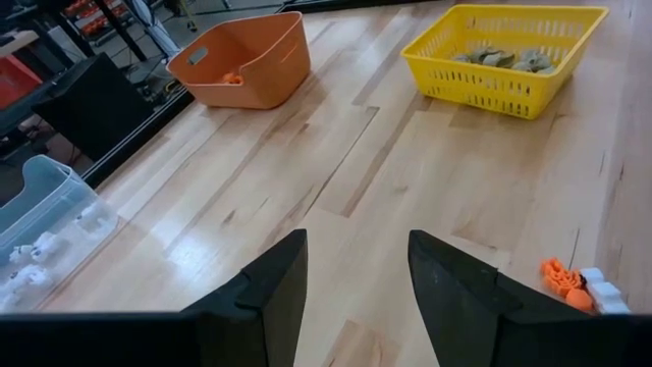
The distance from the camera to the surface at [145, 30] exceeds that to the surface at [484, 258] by 296.9 centimetres.
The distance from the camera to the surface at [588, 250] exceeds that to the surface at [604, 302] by 3.4 centimetres.
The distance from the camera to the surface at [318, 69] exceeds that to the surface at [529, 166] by 23.1 centimetres.
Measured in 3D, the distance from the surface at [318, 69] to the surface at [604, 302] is 43.9 centimetres.
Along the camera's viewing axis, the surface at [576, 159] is 26.5 centimetres out.
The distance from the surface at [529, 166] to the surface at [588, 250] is 8.3 centimetres.
